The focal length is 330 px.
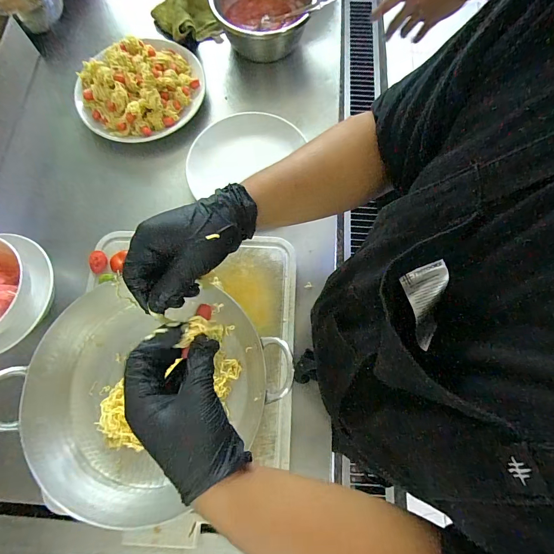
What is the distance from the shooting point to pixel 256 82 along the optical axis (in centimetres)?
75.9

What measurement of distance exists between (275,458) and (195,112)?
643mm

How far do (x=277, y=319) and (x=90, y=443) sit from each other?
32.3 cm

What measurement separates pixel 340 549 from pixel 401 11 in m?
0.735

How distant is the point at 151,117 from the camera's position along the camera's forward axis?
644 millimetres

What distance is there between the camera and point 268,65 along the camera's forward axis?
2.400 feet

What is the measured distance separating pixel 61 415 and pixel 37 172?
0.482 meters

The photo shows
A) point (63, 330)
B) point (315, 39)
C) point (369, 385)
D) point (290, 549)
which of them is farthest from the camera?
point (315, 39)

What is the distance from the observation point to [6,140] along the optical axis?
0.651 metres

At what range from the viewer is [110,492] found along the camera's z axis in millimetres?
438

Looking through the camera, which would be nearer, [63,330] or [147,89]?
[63,330]

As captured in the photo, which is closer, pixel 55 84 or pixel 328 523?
pixel 328 523

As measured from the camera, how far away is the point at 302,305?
59.5 cm

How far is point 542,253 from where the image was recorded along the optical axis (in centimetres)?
27.7

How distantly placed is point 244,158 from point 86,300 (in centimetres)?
36.5

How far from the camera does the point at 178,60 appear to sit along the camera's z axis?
679mm

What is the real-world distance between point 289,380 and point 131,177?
48.9 cm

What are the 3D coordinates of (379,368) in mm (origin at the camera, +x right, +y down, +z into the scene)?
(112, 100, 363)

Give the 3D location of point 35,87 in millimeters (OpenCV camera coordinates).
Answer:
(-510, -400, 702)

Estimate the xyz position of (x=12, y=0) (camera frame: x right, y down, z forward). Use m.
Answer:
(-0.581, -0.608, 0.730)

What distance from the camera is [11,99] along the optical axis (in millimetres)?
664

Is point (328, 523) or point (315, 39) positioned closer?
point (328, 523)

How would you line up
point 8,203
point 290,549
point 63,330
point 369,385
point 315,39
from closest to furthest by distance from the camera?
1. point 290,549
2. point 369,385
3. point 63,330
4. point 8,203
5. point 315,39
